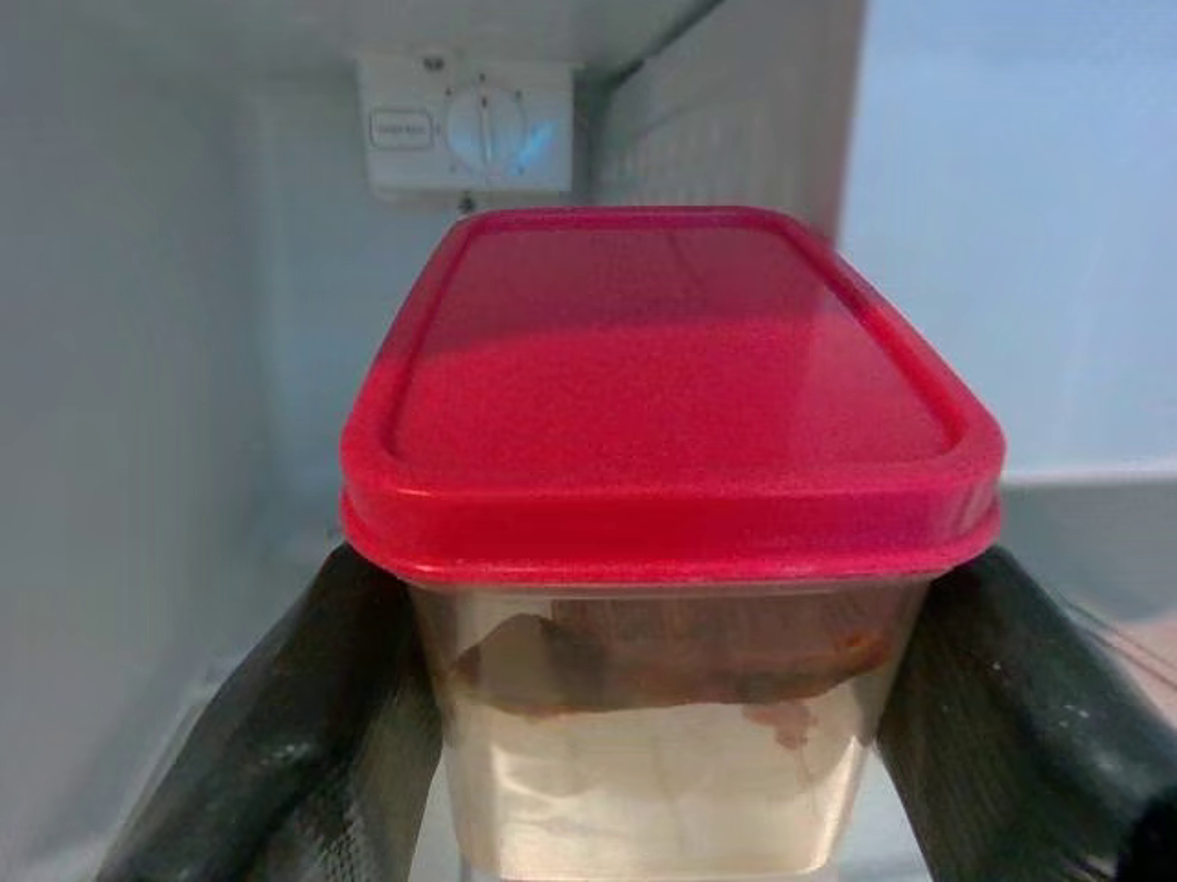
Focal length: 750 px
> In a mirrored copy of this image, which would be further left, the red lid or the thermostat dial? Format: JSON
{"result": "the red lid"}
> Which side of the frame, right or left, would you cut away to lose the thermostat dial while keeping the red lid? Format: JSON
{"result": "left"}
> Ranked by vertical place in the image, with rank 1 nearest the top edge, which of the red lid or the thermostat dial has the lower-numbered rank? Format: JSON
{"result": "the thermostat dial"}
